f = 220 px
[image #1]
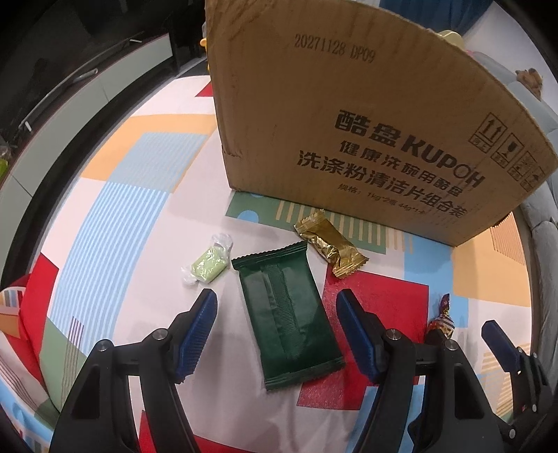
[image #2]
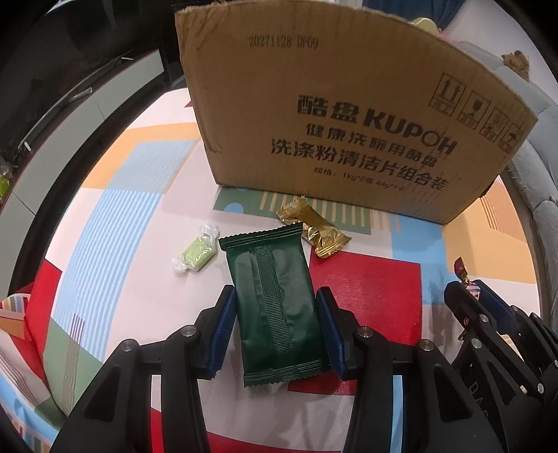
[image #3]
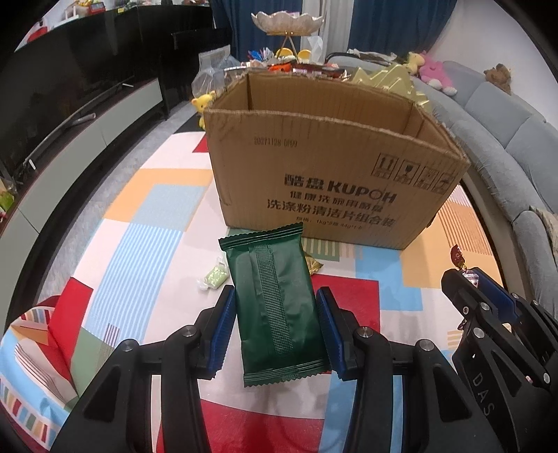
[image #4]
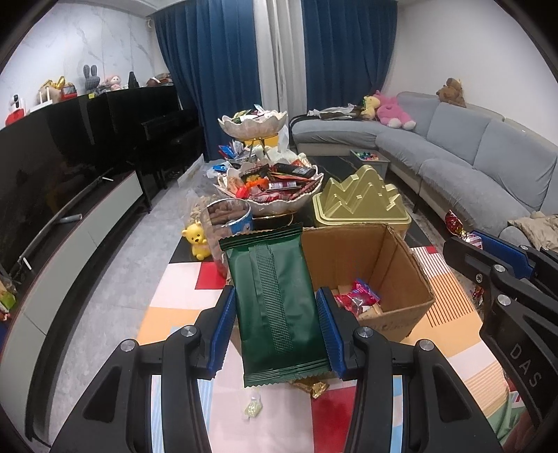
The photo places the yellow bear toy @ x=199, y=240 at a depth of 461 mm.
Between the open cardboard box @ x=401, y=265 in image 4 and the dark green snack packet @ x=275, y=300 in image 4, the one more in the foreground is the dark green snack packet.
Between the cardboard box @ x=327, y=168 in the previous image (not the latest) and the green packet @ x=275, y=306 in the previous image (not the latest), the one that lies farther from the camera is the cardboard box.
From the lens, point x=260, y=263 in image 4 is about 123 mm away.
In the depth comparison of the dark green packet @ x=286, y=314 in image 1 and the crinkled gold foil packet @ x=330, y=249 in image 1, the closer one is the dark green packet.
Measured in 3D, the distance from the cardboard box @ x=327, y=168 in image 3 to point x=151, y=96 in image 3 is 1643 mm.
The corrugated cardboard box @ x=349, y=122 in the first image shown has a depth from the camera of 91 mm.
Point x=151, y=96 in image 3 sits 1100 mm from the camera.
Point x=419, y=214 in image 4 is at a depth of 1252 mm.
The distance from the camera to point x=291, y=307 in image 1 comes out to 130 mm.
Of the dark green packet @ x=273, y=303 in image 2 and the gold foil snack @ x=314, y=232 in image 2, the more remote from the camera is the gold foil snack.
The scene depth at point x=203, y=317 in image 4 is 89 mm.
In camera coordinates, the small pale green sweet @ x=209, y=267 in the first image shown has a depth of 139 mm.
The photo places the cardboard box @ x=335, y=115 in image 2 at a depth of 103 mm.
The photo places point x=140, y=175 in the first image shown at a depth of 186 mm.
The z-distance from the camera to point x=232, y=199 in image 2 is 182 mm.
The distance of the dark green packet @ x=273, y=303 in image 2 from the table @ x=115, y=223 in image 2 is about 180 mm.
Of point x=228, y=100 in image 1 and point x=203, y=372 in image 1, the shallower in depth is point x=228, y=100 in image 1.
